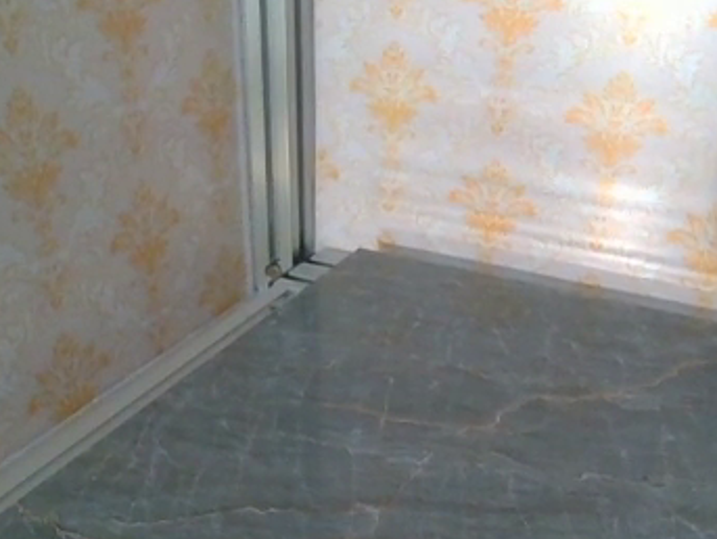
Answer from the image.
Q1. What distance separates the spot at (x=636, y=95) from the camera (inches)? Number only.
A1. 18.6

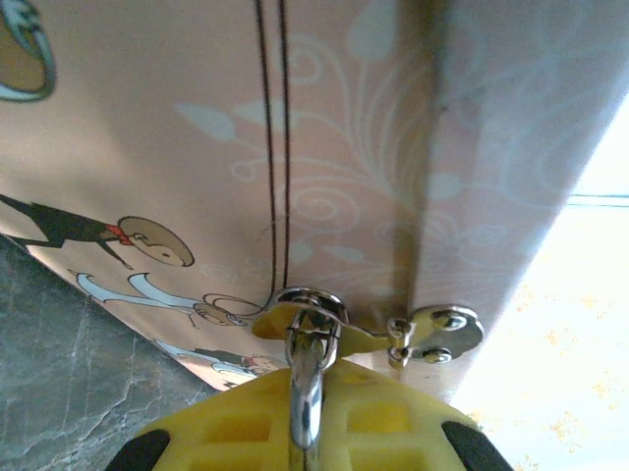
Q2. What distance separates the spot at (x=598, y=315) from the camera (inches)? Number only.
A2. 25.7

